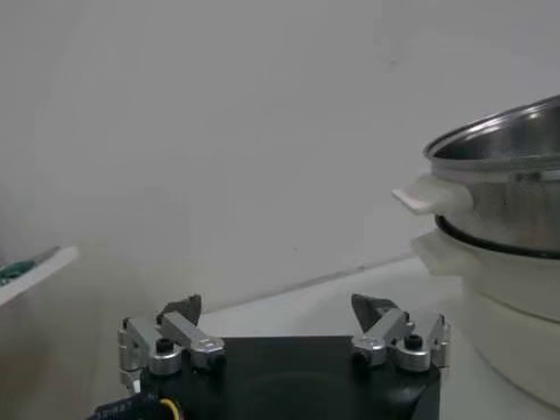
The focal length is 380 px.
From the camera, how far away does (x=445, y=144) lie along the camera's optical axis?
422mm

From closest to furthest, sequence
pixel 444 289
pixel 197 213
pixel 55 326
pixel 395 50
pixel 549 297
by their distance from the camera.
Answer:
pixel 549 297 → pixel 444 289 → pixel 395 50 → pixel 197 213 → pixel 55 326

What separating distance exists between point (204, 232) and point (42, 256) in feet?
0.869

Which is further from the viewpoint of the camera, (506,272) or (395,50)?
(395,50)

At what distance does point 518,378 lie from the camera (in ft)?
1.087

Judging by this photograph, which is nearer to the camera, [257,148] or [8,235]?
[257,148]

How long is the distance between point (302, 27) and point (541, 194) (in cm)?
46.2

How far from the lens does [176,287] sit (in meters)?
0.712

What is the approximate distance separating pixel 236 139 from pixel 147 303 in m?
0.365

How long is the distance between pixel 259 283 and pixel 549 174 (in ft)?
1.728

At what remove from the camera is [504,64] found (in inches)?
23.90

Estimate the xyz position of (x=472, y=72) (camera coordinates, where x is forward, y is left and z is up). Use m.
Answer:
(0.611, -0.305, 0.218)

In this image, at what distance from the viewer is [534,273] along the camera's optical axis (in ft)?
0.929

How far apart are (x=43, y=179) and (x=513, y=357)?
0.747m

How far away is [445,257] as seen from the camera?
1.125 ft

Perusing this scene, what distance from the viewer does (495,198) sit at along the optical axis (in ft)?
0.940

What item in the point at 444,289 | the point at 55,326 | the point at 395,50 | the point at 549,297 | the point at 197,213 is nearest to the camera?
the point at 549,297

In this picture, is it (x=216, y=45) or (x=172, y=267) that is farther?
(x=172, y=267)

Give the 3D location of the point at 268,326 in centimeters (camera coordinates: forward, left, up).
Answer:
(58.3, 1.9, -18.2)

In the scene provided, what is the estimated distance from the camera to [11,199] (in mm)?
680

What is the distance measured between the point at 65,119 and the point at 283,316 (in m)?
0.511

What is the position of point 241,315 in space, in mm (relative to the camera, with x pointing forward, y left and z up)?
(647, 68, -183)

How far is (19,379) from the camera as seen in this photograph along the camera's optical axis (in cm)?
77.0
